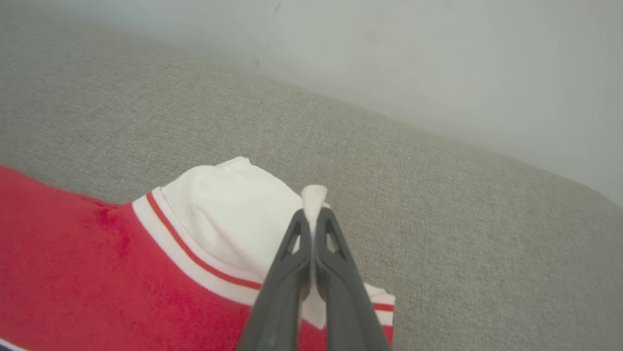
**Question:** I'd like the distance from the camera to the point at (x=81, y=71). Use inches.
**Answer:** 9.9 in or so.

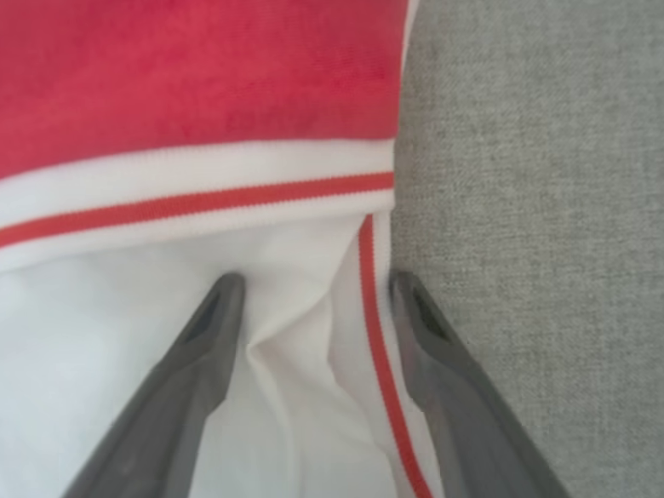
**Question:** I'd like the distance from the camera to the point at (x=592, y=12). Use inches.
**Answer:** 3.7 in or so.

